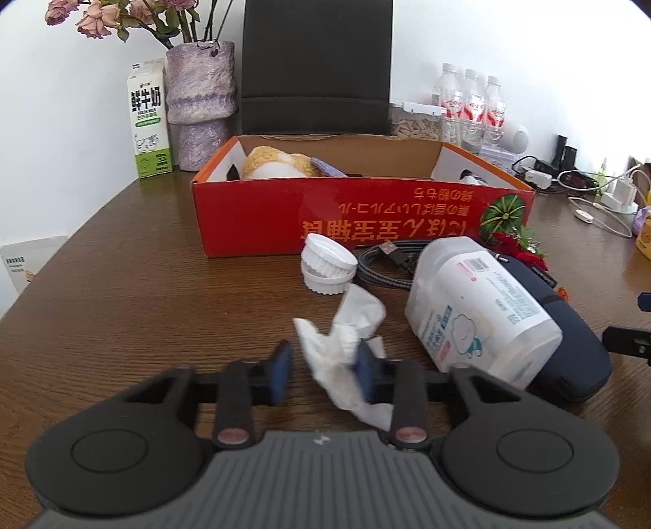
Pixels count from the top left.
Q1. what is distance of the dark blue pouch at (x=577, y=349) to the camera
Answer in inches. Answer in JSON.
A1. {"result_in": 5.0}

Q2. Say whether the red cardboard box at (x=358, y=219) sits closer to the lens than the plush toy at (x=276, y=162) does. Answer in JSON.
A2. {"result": true}

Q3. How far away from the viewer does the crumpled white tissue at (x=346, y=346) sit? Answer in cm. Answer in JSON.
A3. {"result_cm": 14.4}

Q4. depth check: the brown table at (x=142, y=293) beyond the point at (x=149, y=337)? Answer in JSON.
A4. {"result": true}

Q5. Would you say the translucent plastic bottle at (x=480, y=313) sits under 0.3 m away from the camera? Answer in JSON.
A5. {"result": true}

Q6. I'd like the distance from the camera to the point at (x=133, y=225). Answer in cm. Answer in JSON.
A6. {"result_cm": 32.1}

